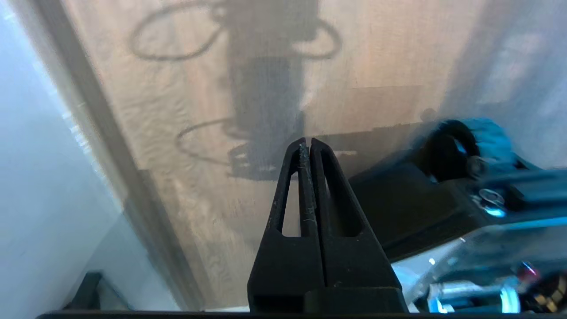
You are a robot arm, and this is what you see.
If I'm looking through this camera, how far away is the floor at x=177, y=132?
Looks like 48.8 cm.
Give me the range from the camera to the surface at x=17, y=145.
I'd estimate 29.5 cm.
Does the surface at x=515, y=34 or the surface at x=203, y=282 sit farther from the camera?
The farther one is the surface at x=203, y=282.
Taking depth into account, what's the distance between the floor at x=177, y=132 and the surface at x=489, y=244?
roughly 47.0 cm
